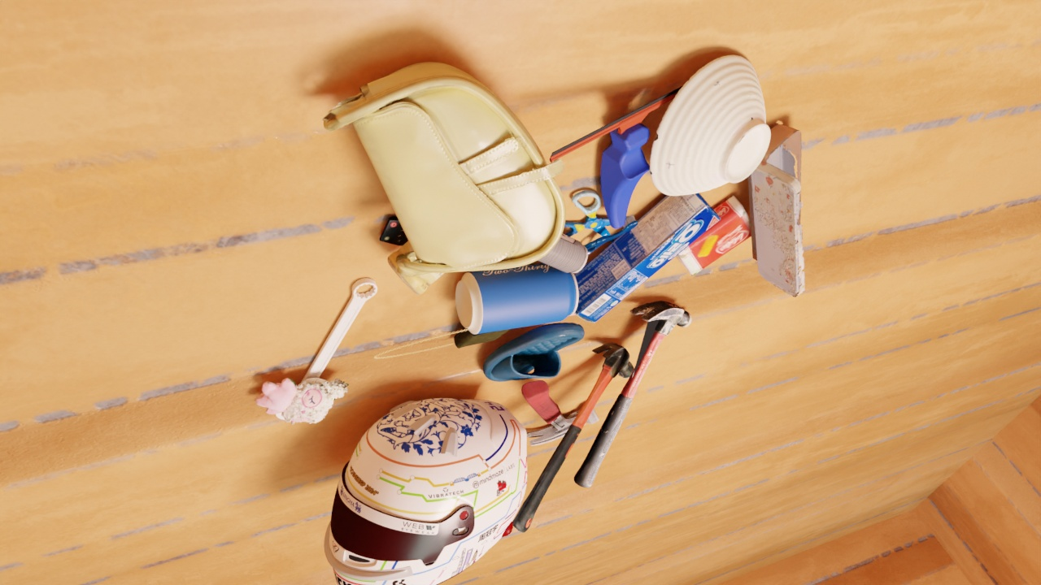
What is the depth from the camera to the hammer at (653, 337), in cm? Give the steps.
Opposite edges: (680, 307), (574, 481)
True size across the line of sight ~ 32.2 cm
Size in pixels = sqrt((680 - 574)**2 + (481 - 307)**2) = 204 px
Focal length ~ 750 px
Depth = focal length * true size / size in pixels = 750 * 32.2 / 204 = 118.4 cm
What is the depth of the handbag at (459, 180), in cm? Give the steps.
Opposite edges: (419, 63), (524, 264)
True size across the line of sight ~ 22.3 cm
Size in pixels = sqrt((524 - 419)**2 + (264 - 63)**2) = 227 px
Depth = focal length * true size / size in pixels = 750 * 22.3 / 227 = 73.7 cm
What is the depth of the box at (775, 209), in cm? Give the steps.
Opposite edges: (778, 122), (782, 290)
True size across the line of sight ~ 22.6 cm
Size in pixels = sqrt((782 - 778)**2 + (290 - 122)**2) = 168 px
Depth = focal length * true size / size in pixels = 750 * 22.6 / 168 = 100.9 cm
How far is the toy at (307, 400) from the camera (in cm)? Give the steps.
Opposite edges: (261, 391), (348, 391)
True size across the line of sight ~ 11.3 cm
Size in pixels = 348 - 261 = 87 px
Depth = focal length * true size / size in pixels = 750 * 11.3 / 87 = 97.4 cm
